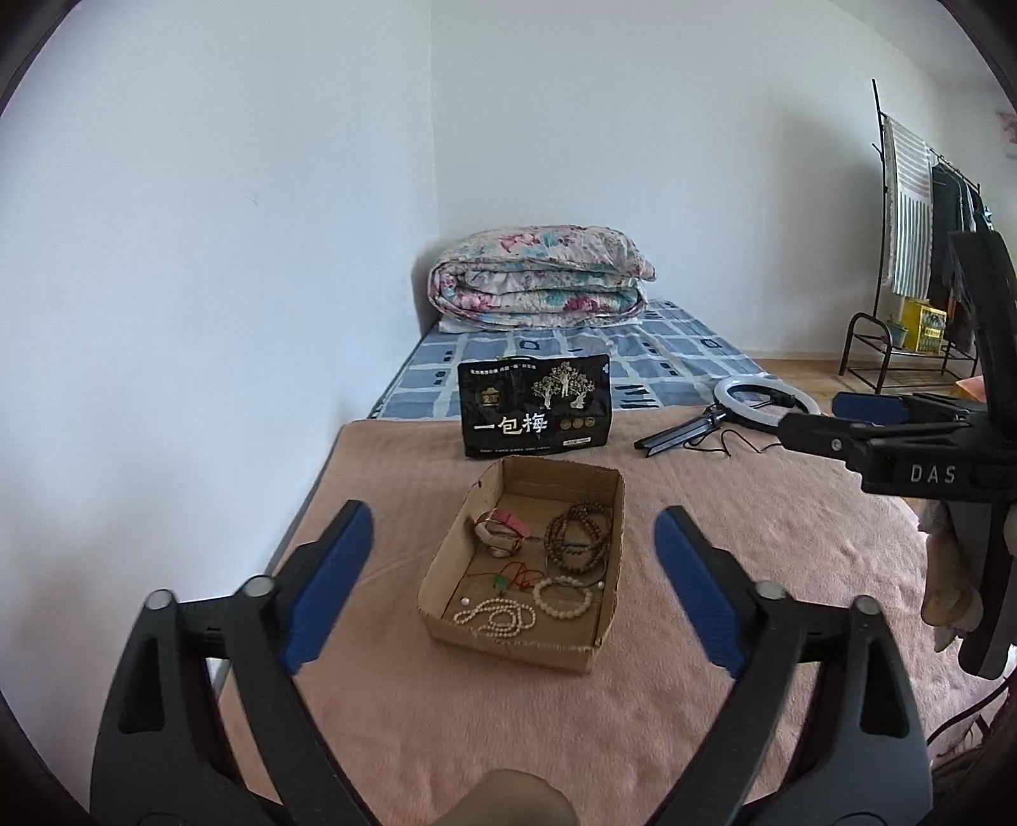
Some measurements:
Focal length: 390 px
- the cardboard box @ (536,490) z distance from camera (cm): 51.9
